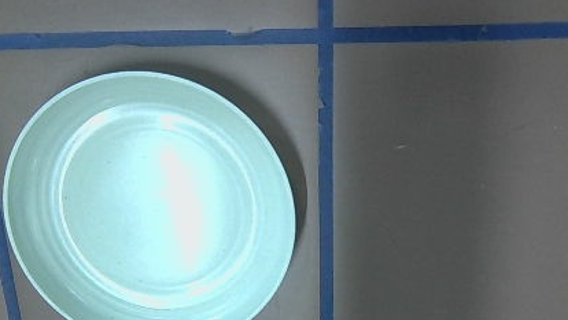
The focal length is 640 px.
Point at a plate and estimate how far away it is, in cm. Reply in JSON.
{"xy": [148, 203], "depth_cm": 44.5}
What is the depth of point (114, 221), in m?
0.451
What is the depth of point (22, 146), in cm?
41.8
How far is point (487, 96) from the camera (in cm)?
41.8
